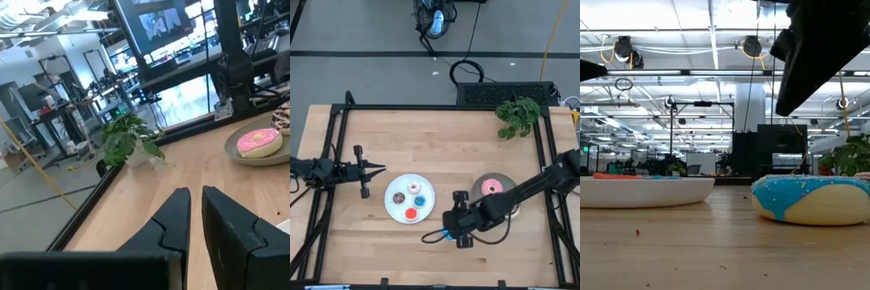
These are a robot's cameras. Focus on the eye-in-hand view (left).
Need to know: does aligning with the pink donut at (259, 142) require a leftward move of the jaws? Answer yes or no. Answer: No
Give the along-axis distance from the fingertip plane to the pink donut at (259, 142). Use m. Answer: Around 0.341 metres forward.
